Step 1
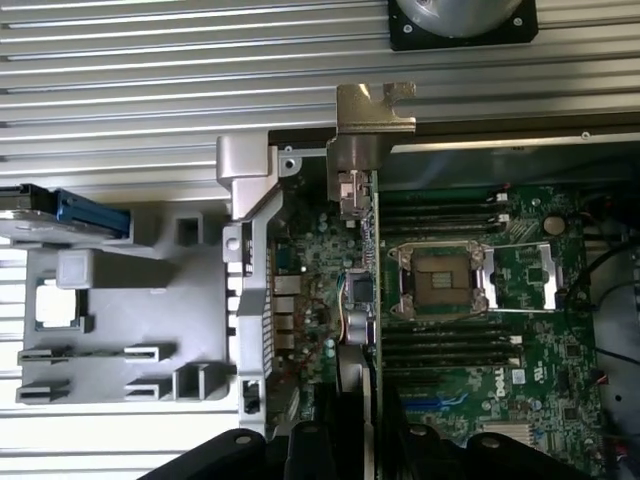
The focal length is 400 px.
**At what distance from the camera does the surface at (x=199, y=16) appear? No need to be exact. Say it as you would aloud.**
Forty-six centimetres.

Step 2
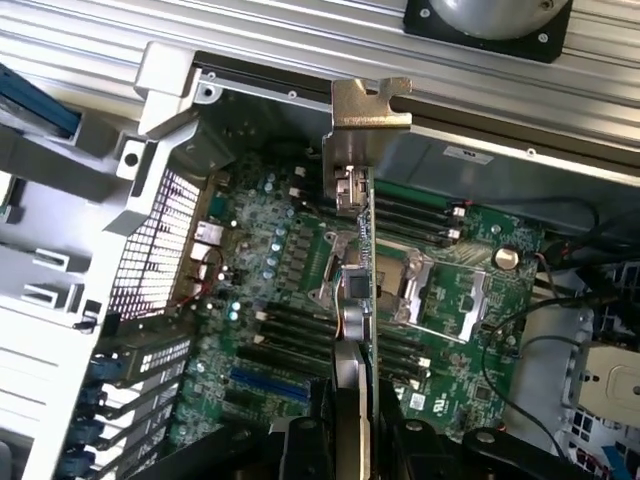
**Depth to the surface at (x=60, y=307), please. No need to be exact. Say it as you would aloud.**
Thirty-eight centimetres.

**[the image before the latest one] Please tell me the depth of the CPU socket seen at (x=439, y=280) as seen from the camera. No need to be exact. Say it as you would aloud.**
Thirty-nine centimetres.

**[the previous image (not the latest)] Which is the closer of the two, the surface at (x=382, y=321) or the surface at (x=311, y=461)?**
The surface at (x=311, y=461).

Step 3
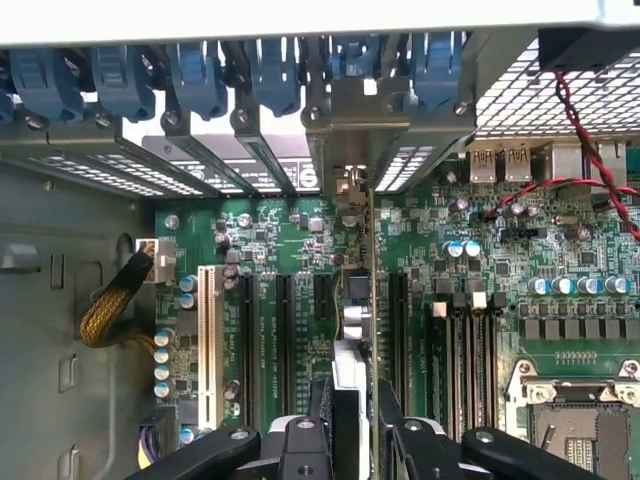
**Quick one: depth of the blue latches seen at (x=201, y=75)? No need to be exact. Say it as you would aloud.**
Ten centimetres.

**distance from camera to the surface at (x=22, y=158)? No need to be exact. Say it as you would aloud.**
Twelve centimetres.

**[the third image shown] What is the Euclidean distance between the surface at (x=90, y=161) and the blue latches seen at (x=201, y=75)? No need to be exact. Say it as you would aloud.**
Six centimetres.

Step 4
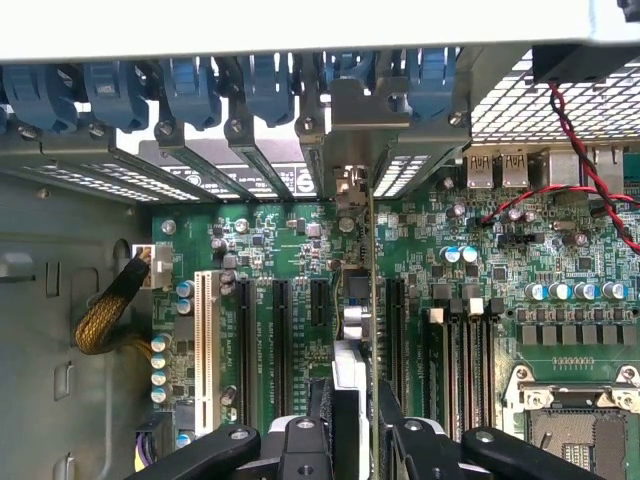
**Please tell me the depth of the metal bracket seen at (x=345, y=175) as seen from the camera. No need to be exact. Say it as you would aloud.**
Fifteen centimetres.

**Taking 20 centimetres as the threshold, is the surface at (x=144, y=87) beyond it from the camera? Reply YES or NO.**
NO.

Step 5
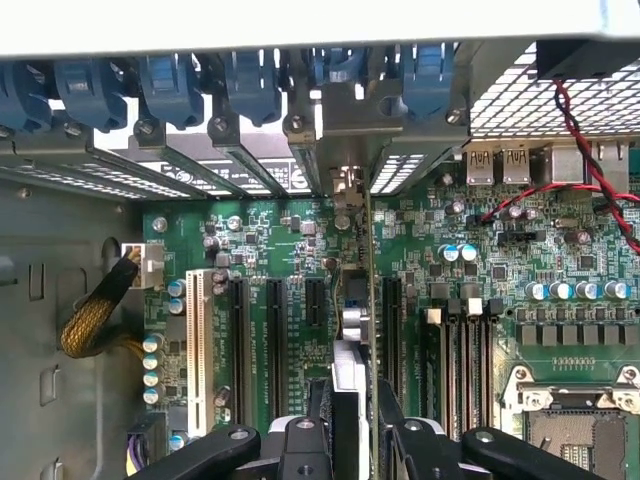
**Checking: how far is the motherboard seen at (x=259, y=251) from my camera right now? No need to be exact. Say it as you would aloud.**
Twenty-two centimetres.

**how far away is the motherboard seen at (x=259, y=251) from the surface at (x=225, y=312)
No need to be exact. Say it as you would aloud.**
Four centimetres.

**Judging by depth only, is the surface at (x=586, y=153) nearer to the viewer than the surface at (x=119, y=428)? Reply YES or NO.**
YES.

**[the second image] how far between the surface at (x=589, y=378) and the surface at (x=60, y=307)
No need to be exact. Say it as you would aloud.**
Forty-five centimetres.

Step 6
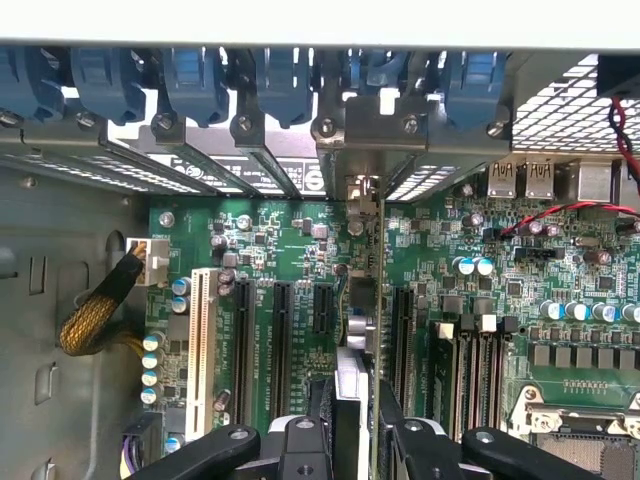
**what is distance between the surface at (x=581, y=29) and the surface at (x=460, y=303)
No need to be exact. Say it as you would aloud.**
Sixteen centimetres.

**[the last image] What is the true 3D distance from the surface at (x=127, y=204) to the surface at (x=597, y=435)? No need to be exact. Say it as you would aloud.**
Twenty-seven centimetres.

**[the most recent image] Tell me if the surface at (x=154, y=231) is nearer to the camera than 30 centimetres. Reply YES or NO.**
YES.

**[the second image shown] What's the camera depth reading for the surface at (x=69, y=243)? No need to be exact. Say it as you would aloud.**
Forty centimetres.

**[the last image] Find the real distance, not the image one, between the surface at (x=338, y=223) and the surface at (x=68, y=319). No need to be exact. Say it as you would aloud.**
Thirteen centimetres.

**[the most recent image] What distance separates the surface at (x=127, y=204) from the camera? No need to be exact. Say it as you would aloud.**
Twenty centimetres.

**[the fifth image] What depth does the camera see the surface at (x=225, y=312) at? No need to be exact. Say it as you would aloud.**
Twenty-two centimetres.

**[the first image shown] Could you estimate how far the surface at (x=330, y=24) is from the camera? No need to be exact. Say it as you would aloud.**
Forty-five centimetres.

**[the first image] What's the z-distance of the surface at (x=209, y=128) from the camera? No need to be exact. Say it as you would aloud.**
Forty-four centimetres.

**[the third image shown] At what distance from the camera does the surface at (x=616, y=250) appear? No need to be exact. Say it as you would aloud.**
Twenty-one centimetres.

